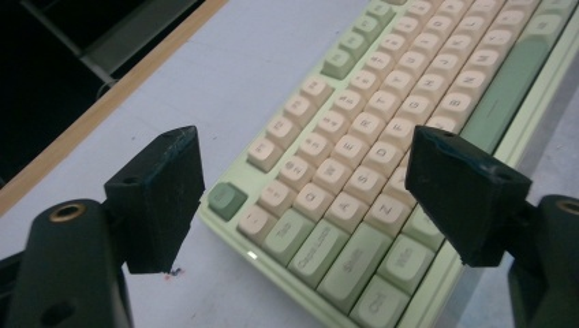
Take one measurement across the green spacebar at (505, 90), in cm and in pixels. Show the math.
Actual size ≈ 1.8 cm
Edges: (492, 82), (522, 100)
Size in pixels = √((522 - 492)² + (100 - 82)²) = 35 px
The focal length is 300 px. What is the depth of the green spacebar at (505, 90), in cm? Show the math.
Depth = focal length × actual size / size in pixels = 300 × 1.8 / 35 = 15.4 cm
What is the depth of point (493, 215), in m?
0.073
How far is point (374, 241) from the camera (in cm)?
14.1
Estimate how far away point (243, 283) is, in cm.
18.3
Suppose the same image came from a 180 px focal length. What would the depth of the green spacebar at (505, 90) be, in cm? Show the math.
Depth = focal length × actual size / size in pixels = 180 × 1.8 / 35 = 9.3 cm
